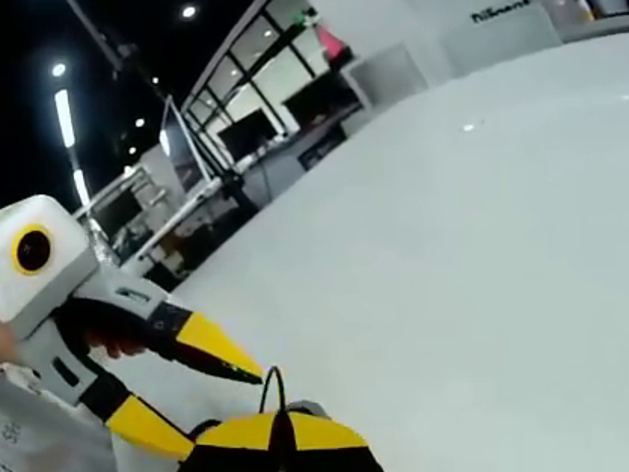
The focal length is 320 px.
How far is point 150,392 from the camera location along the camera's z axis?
273mm

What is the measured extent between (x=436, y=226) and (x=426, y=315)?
10.2 centimetres

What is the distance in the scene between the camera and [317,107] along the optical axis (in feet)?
9.308

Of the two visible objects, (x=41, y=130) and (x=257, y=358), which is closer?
(x=257, y=358)

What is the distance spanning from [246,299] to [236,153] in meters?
2.211

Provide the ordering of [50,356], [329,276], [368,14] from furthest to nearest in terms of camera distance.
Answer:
1. [368,14]
2. [329,276]
3. [50,356]

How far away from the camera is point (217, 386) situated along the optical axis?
228 mm

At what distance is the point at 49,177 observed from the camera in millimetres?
2736

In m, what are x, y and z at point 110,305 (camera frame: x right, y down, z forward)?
(-0.113, 0.038, 0.149)

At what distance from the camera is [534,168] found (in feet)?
0.783

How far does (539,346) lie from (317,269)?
227 millimetres

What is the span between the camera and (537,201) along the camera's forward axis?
7.94 inches

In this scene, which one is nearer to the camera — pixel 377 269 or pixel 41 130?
pixel 377 269

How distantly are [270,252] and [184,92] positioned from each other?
13.295 feet

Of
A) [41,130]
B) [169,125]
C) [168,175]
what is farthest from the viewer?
[168,175]

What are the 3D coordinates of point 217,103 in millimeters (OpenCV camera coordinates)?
(-1233, -1776, 3823)

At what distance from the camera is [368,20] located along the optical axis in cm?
185.7

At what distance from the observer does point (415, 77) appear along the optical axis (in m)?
1.499

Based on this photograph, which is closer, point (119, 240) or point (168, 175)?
point (119, 240)

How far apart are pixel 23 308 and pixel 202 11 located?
3569 millimetres

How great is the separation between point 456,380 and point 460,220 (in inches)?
5.85

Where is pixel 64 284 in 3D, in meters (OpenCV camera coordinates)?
(-0.135, 0.025, 0.133)

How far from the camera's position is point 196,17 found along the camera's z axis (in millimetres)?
2608
